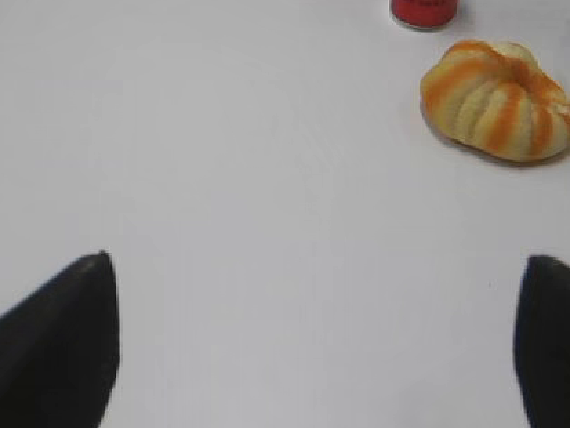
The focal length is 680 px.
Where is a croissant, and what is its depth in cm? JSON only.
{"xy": [487, 97], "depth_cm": 44.4}
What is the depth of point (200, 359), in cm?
36.1
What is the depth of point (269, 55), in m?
0.536
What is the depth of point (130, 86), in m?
0.513
